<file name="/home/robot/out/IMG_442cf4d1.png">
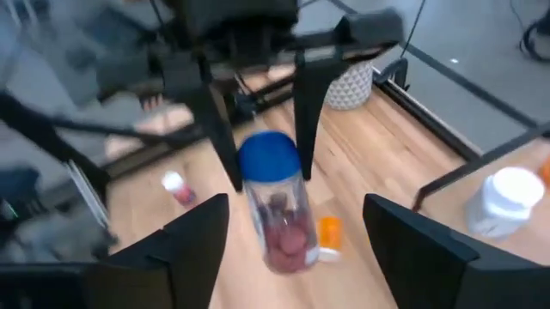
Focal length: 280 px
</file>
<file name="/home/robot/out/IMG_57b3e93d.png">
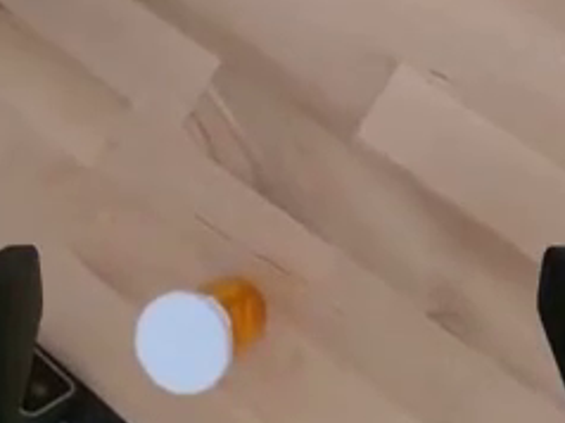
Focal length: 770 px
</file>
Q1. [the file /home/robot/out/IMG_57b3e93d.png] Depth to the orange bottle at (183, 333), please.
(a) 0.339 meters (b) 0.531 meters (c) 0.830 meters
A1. (a)

